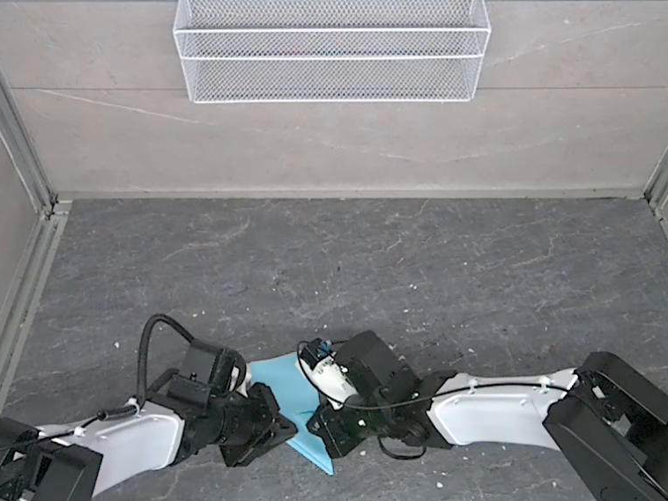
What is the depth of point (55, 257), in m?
1.149
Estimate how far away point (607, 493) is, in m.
0.520
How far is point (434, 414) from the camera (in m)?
0.678
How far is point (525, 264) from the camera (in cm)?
113.4
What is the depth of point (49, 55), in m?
1.042
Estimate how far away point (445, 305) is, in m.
1.078
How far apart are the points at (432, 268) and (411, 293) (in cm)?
6.7
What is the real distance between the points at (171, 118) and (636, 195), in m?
0.910
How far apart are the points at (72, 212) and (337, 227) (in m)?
0.506
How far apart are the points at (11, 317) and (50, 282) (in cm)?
9.3
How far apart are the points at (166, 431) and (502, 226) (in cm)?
77.3
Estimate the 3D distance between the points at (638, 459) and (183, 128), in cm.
90.8
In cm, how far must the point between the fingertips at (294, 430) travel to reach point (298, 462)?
4.5
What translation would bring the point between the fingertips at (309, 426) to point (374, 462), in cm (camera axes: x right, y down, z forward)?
9.1, 4.2, -3.0
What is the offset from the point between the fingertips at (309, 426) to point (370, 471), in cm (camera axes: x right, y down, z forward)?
8.5, 5.3, -3.5
